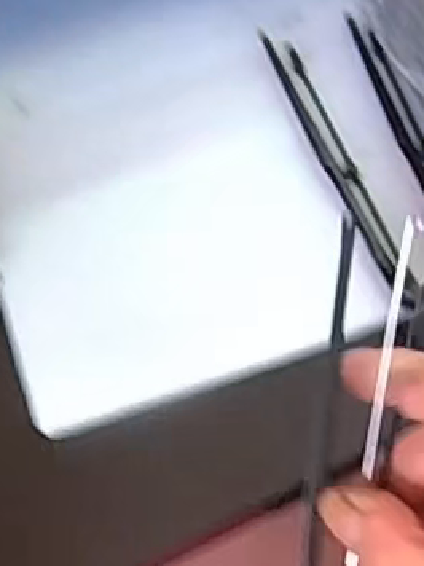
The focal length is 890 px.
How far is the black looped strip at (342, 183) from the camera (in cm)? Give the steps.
Opposite edges: (265, 33), (411, 310)
Actual span ≈ 14.1 cm
Span in pixels = √((411 − 265)² + (310 − 33)²) = 313 px
Distance from the camera = focal length × actual span ÷ span in pixels = 890 × 14.1 ÷ 313 = 40.1 cm
